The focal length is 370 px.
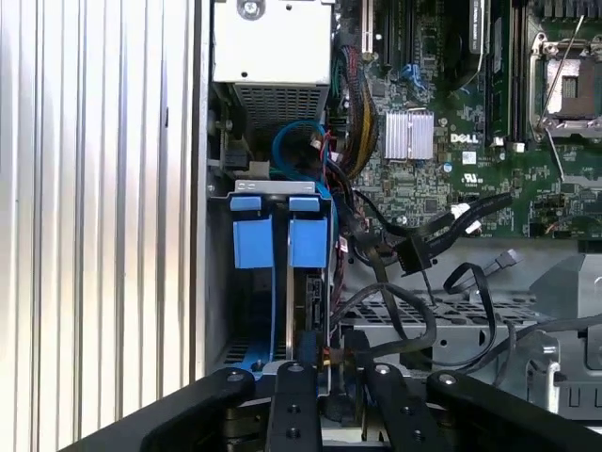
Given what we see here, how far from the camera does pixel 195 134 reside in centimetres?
19.1

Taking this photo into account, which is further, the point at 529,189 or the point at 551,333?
the point at 529,189

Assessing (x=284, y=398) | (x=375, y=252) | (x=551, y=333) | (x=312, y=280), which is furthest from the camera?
(x=551, y=333)

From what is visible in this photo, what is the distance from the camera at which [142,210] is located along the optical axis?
357 mm

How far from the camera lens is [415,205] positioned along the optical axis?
343mm

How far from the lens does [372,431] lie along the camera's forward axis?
0.101 m

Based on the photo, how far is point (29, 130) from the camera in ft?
1.151

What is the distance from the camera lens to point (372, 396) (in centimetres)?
10.3

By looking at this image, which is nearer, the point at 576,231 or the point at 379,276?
the point at 379,276

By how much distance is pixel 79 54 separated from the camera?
1.158 ft

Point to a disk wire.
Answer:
(331, 403)

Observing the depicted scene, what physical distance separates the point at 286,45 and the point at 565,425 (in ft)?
0.631

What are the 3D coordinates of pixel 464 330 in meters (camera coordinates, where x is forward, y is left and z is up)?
(0.266, -0.117, -0.072)

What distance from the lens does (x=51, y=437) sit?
35.5cm

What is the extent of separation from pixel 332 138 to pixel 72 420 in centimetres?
36.3

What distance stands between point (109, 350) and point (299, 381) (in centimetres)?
32.1

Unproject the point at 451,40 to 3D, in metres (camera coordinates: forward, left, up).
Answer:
(0.304, -0.124, 0.157)

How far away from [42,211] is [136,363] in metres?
0.172
